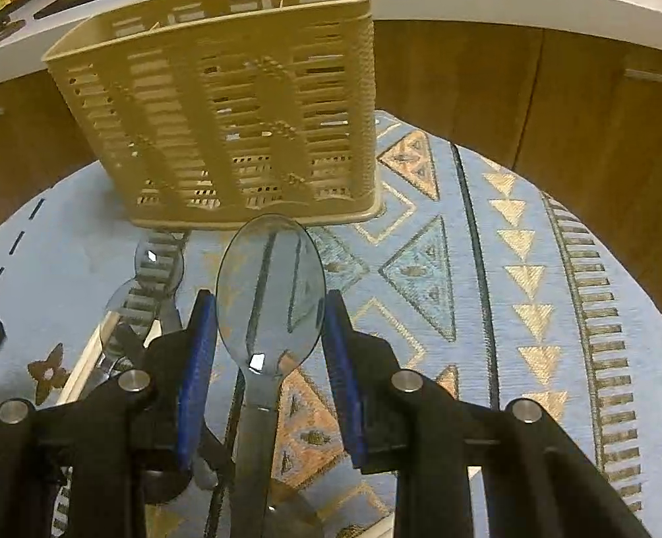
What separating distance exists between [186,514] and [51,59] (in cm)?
24.9

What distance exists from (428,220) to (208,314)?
0.606 ft

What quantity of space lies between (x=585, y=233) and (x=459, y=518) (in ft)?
0.815

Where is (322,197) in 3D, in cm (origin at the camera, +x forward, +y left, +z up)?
(24.8, 0.5, 4.4)

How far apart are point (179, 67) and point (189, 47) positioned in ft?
0.046

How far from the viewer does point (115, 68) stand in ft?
0.547

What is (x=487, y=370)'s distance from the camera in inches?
7.83

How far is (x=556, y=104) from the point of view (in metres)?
0.426

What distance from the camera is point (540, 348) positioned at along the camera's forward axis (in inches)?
7.94

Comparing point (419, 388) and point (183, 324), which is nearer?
point (419, 388)

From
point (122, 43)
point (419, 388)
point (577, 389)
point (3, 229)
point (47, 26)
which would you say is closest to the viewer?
point (419, 388)

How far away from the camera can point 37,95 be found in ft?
1.289

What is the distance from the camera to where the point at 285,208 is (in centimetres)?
25.4

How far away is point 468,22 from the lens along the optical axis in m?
0.344

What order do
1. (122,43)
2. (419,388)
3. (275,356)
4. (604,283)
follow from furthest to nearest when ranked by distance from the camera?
(604,283) → (122,43) → (275,356) → (419,388)

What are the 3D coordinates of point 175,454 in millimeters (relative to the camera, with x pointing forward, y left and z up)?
(67, 28, -36)

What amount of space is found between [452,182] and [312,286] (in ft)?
0.614

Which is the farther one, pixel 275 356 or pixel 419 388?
pixel 275 356

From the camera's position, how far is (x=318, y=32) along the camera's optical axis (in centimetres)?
15.7

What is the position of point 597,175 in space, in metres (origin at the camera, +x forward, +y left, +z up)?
(0.516, -0.417, 0.122)

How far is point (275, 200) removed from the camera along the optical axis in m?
0.249

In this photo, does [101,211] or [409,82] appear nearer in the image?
[101,211]

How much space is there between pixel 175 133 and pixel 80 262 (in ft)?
0.444
